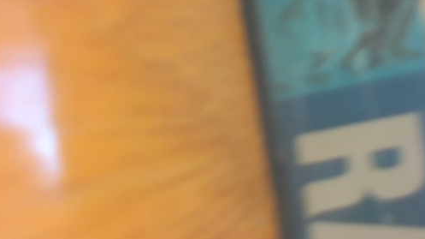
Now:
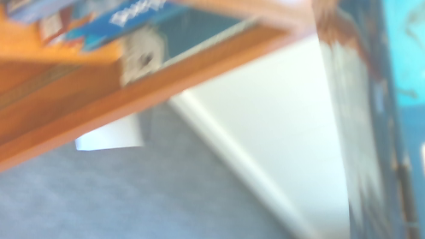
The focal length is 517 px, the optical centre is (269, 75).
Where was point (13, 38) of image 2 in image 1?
out of view
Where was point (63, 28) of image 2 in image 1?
out of view
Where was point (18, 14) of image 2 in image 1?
out of view
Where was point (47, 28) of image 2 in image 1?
out of view
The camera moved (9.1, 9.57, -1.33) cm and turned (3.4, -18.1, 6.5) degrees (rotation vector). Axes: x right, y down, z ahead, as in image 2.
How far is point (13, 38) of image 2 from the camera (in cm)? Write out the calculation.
In image 1: out of view, so can't triangulate
Depth ≈ 46.6 cm
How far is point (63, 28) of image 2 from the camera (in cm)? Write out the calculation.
In image 1: out of view, so can't triangulate
Depth ≈ 46.5 cm
